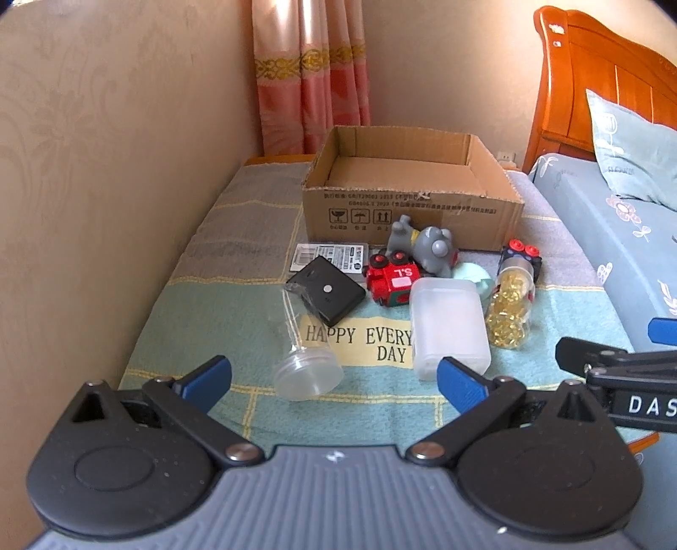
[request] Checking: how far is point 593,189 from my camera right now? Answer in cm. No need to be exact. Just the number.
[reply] 72
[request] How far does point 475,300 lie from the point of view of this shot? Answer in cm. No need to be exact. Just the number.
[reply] 26
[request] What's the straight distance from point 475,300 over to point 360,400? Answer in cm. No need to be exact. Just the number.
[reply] 13
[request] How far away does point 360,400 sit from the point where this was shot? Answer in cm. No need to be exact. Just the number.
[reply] 24
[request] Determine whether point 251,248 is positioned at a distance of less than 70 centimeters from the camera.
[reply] yes
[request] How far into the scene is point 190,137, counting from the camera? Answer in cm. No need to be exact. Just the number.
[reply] 38
